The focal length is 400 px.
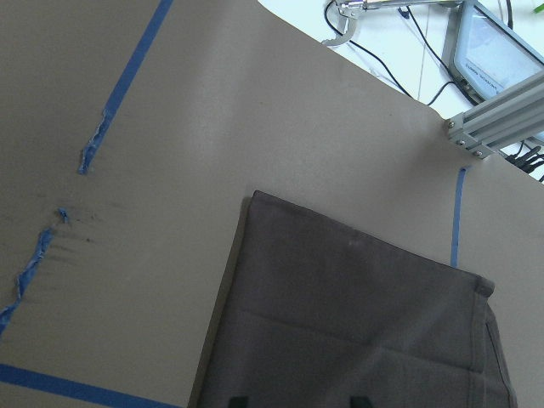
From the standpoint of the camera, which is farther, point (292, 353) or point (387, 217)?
point (387, 217)

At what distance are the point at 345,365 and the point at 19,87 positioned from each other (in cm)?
35.7

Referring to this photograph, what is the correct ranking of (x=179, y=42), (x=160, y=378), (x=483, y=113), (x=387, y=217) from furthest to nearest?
(x=483, y=113)
(x=387, y=217)
(x=179, y=42)
(x=160, y=378)

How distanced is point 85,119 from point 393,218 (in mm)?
320

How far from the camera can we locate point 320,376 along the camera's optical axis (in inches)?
13.63

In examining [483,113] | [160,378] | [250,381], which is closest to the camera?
[160,378]

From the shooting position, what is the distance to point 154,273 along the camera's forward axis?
0.310 metres

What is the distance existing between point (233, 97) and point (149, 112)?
85 millimetres

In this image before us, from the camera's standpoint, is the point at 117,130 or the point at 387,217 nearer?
the point at 117,130

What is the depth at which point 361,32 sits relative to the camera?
0.653 meters

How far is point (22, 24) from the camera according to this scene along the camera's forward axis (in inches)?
12.45

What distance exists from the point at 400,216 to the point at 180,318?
26.4 centimetres

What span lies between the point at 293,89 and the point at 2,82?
26.1cm

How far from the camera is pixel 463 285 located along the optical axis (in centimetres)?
45.7

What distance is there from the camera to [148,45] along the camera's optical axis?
36.1 centimetres

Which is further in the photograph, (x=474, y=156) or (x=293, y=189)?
(x=474, y=156)

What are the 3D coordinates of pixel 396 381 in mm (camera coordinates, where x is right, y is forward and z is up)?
(119, 380, -168)

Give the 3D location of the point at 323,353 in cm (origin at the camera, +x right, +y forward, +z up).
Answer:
(4.6, 35.4, -13.1)

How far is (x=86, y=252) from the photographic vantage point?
29.3 centimetres

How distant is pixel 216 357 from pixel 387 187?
0.851 feet

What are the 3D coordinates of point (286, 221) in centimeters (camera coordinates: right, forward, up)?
(1.3, 37.4, -1.4)

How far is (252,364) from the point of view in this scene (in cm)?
32.3

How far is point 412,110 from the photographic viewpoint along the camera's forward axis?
0.498m
